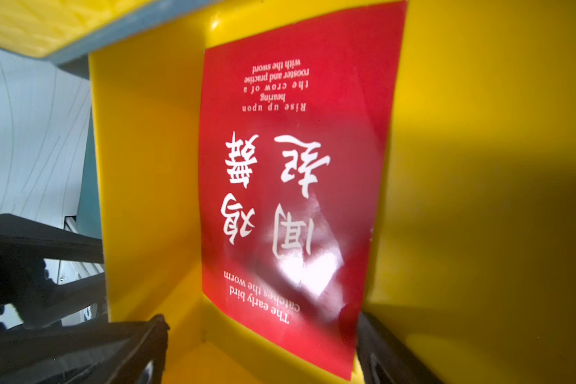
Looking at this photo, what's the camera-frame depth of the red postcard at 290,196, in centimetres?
10.0
